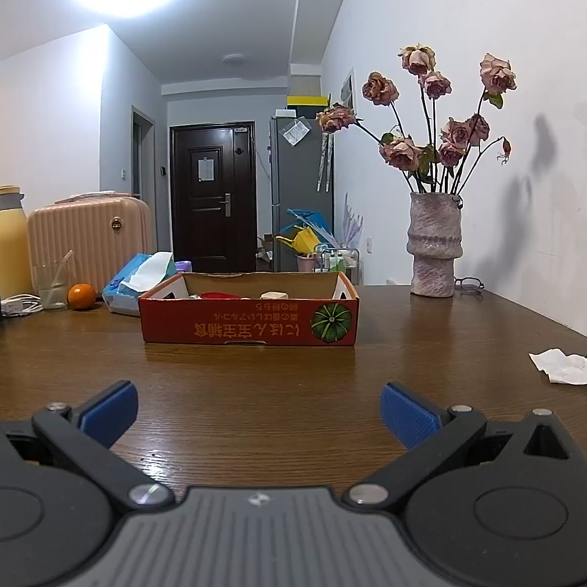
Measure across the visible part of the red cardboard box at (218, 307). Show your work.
Physical size ≈ 32.8 cm
Edge pixels: (137, 307), (359, 309)
Size in pixels = √((359 − 137)² + (309 − 307)²) = 222 px
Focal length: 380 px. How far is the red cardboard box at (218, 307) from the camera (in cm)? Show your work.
Distance = focal length × physical size / size in pixels = 380 × 32.8 / 222 = 56.1 cm
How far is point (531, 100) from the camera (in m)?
0.577
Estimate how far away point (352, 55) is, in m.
2.133
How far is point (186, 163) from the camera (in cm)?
489.3
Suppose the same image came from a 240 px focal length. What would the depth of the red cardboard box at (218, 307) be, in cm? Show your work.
Distance = focal length × physical size / size in pixels = 240 × 32.8 / 222 = 35.5 cm
